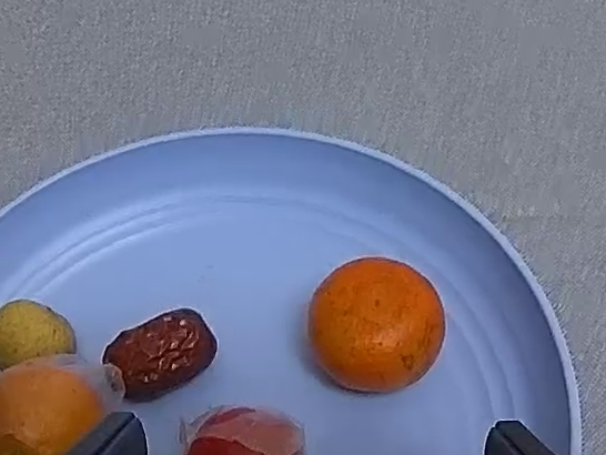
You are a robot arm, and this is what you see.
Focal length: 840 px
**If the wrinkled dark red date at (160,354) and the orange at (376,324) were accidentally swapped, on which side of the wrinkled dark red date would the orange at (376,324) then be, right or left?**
left

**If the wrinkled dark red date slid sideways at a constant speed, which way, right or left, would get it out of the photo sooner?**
left

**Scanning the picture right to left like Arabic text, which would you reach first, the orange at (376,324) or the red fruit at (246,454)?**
the orange

